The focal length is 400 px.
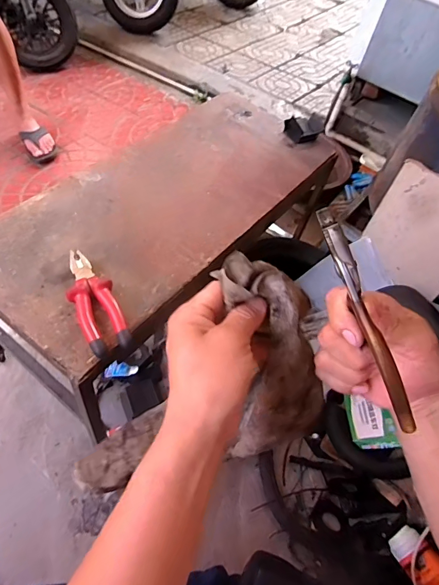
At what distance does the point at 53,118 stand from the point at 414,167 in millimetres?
1383

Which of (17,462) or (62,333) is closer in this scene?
(62,333)

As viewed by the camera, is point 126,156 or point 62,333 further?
point 126,156

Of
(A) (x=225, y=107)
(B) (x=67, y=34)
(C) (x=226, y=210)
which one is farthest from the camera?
(B) (x=67, y=34)

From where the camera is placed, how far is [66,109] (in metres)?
1.657

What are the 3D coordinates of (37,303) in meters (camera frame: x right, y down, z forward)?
(-0.281, 0.017, 0.623)

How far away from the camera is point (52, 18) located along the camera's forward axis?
181.2 cm

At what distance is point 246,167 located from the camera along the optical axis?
2.920 ft

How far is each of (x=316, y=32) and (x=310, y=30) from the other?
0.042m

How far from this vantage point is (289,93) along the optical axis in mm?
1788

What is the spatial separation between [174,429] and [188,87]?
1.846m

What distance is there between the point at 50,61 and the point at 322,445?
197.4cm

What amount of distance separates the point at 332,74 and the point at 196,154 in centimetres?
140.5

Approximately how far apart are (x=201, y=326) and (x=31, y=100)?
172.9 centimetres

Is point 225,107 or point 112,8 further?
point 112,8

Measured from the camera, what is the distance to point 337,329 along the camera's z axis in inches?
13.24

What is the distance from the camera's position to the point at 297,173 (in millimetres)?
893

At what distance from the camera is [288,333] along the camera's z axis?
1.153 ft

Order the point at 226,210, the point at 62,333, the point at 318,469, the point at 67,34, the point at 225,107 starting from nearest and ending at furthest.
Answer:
the point at 62,333 < the point at 226,210 < the point at 318,469 < the point at 225,107 < the point at 67,34

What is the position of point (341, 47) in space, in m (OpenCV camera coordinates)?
(0.665, -1.332, 2.188)

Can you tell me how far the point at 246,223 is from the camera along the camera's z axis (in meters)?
0.804

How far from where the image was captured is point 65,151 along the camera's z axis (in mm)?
1486

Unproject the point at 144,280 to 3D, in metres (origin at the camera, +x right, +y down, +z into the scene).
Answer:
(-0.128, -0.020, 0.680)
